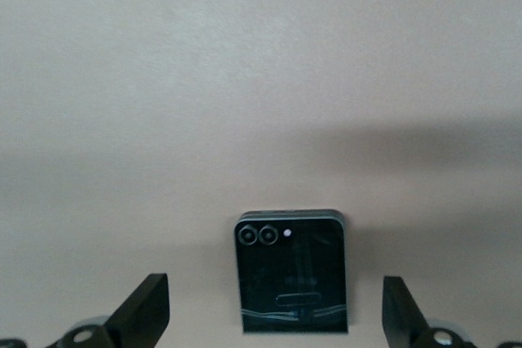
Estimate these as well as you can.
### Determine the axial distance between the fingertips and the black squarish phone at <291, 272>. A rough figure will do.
7 centimeters

